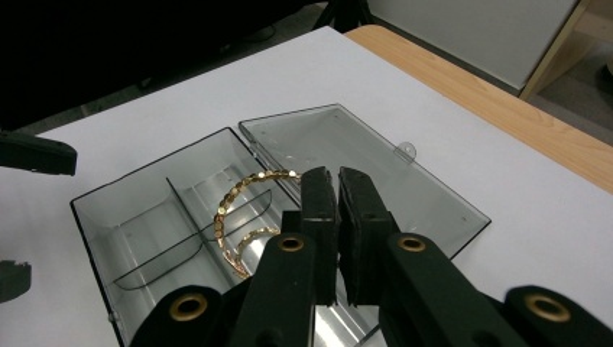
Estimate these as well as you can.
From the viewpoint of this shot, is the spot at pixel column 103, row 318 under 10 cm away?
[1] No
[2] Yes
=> 1
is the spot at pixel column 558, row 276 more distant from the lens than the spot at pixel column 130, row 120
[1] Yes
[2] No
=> 2
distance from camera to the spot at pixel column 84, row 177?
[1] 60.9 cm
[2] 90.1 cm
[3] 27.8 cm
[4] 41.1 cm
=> 3
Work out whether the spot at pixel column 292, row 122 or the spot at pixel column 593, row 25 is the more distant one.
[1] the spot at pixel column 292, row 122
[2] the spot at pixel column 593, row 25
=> 2
